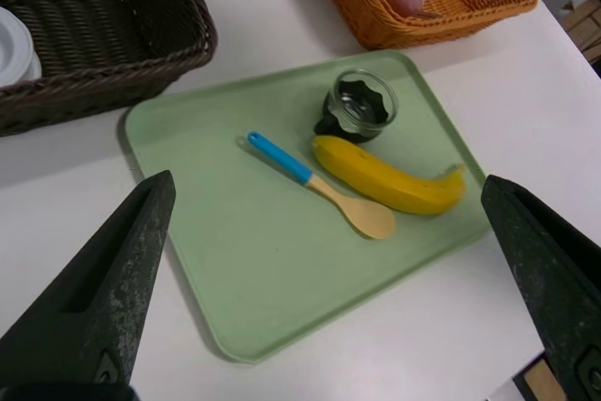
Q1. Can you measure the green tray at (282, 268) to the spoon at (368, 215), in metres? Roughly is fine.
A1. Approximately 0.11 metres.

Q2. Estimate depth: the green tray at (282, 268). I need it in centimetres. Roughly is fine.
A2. Approximately 39 centimetres.

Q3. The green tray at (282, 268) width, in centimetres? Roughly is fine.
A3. Approximately 27 centimetres.

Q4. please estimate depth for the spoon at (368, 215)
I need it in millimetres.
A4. Approximately 440 millimetres.

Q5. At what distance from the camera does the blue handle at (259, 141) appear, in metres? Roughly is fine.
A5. Approximately 0.42 metres.

